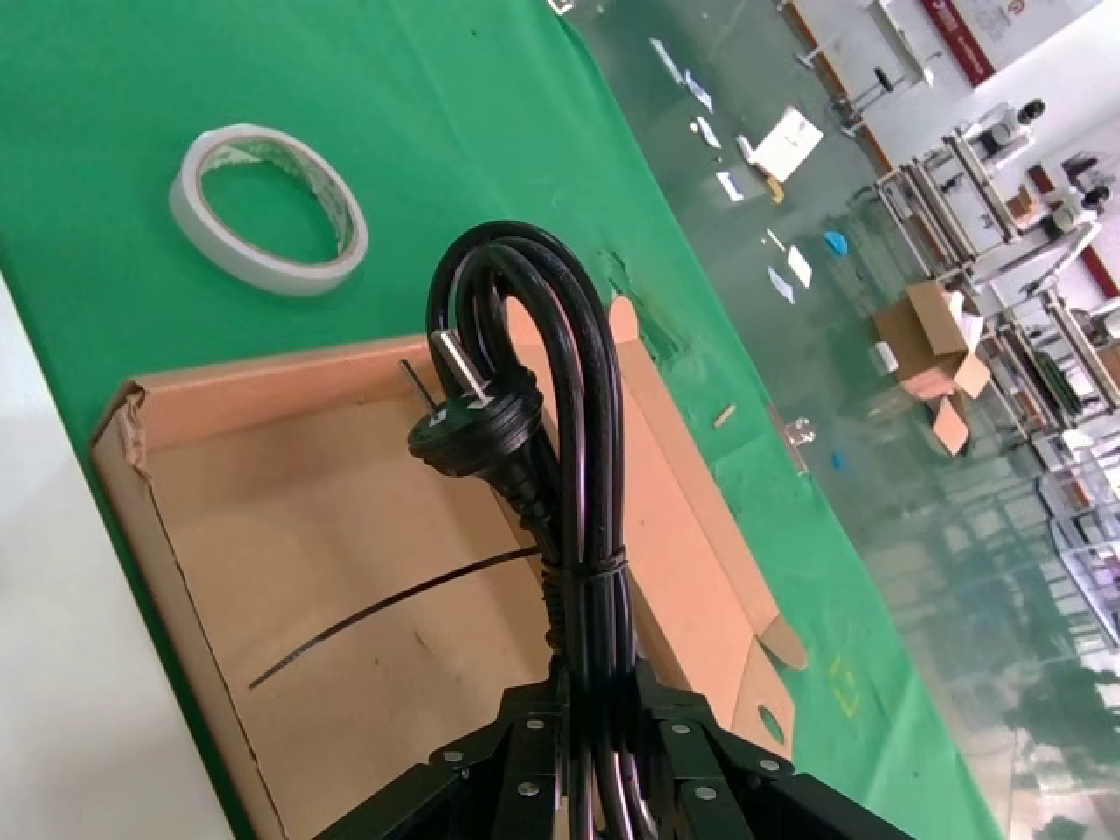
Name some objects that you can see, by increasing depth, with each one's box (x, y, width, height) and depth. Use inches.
1. open cardboard box: [93, 304, 712, 536], 10.8 in
2. white tape roll: [170, 124, 198, 172], 11.8 in
3. open cardboard box: [873, 282, 117, 119], 147.0 in
4. open cardboard box: [1006, 184, 35, 42], 218.9 in

